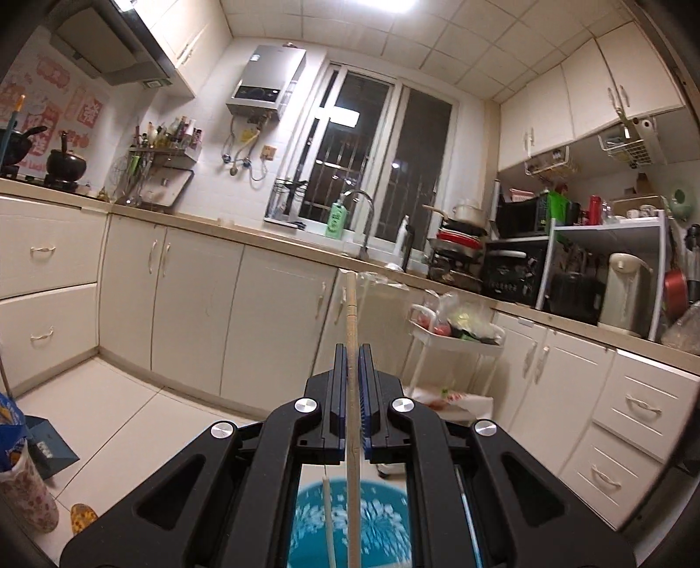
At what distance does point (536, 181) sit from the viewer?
128.5 centimetres

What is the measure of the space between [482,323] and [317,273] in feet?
2.082

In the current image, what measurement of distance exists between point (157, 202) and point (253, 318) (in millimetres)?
1020

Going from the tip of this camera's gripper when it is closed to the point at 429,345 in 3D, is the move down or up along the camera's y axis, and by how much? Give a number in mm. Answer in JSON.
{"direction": "down", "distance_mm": 164}

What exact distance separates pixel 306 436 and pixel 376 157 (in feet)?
6.009

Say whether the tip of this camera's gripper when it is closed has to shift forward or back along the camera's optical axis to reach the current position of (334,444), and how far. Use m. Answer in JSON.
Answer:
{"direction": "back", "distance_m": 0.063}

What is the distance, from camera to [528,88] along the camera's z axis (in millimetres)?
1177

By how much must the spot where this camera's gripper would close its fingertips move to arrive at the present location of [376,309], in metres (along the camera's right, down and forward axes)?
(0.099, 0.053, 0.798)

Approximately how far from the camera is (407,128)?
1.667 meters

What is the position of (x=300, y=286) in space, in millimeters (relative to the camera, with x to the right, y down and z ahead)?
(-182, 10, 1013)

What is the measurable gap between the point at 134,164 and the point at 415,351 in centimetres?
191.7

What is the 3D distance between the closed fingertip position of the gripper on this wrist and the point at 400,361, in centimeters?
99.3

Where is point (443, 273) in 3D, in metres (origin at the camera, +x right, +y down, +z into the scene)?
(0.425, -0.045, 1.149)

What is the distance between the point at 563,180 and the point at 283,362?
5.858 feet

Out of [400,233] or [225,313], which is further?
[400,233]

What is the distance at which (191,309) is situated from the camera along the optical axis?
3.174 ft

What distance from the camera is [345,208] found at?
1.609 meters

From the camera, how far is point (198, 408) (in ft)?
3.185

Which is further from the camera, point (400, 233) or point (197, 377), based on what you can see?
point (400, 233)

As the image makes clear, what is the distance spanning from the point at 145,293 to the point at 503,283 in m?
1.790

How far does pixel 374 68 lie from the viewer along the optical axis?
5.107 ft

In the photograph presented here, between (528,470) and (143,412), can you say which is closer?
(528,470)

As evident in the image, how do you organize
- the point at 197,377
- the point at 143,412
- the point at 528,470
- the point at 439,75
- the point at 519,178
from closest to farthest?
the point at 528,470 < the point at 143,412 < the point at 197,377 < the point at 519,178 < the point at 439,75

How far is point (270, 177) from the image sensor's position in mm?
1485

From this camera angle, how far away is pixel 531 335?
2.802 ft

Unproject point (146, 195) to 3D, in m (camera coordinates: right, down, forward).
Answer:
(-1.221, -0.533, 1.231)

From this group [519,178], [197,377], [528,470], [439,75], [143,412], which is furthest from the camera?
[439,75]
